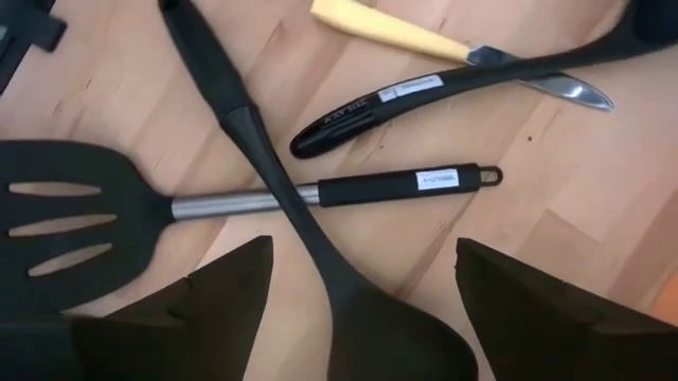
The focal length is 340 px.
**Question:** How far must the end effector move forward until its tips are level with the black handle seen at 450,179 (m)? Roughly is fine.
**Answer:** about 0.12 metres

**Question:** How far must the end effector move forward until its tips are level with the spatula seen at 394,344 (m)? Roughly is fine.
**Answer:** about 0.08 metres

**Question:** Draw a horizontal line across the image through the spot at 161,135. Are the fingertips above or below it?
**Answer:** below

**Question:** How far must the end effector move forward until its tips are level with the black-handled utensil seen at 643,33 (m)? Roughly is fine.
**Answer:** about 0.14 metres

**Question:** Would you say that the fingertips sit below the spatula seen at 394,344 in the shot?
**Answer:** no

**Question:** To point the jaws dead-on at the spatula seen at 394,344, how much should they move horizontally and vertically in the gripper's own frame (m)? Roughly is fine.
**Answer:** right 0.03 metres / down 0.11 metres

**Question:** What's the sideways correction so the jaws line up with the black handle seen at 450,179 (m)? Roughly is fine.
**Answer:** right 0.07 metres

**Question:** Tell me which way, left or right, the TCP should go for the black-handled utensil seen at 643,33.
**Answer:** right

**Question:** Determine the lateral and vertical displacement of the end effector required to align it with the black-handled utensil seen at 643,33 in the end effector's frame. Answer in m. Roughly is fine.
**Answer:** right 0.19 metres / up 0.07 metres

